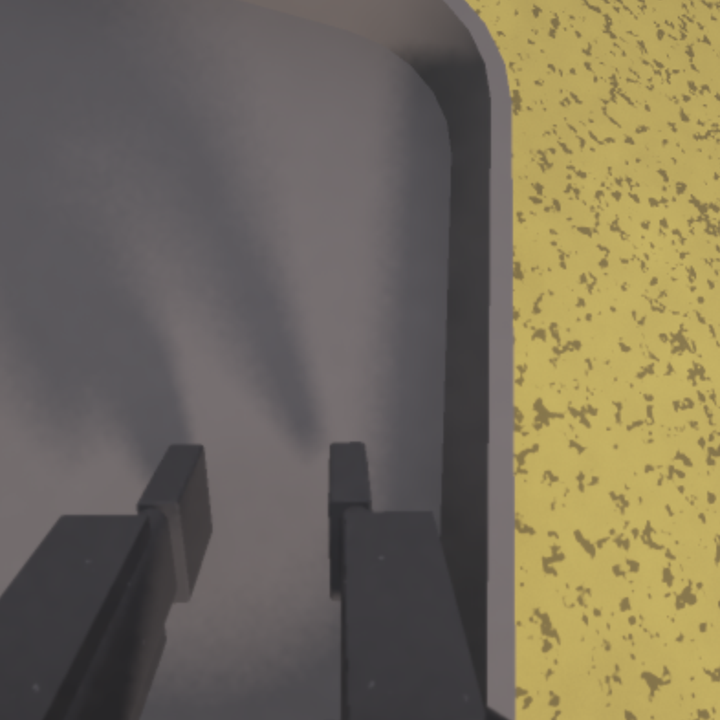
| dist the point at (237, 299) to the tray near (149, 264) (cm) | 2.8 |
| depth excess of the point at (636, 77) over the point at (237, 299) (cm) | 8.1 |
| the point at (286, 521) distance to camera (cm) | 16.4 |
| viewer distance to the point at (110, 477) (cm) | 15.4 |
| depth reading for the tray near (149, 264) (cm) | 17.2 |
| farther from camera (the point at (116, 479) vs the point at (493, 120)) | point at (493, 120) |
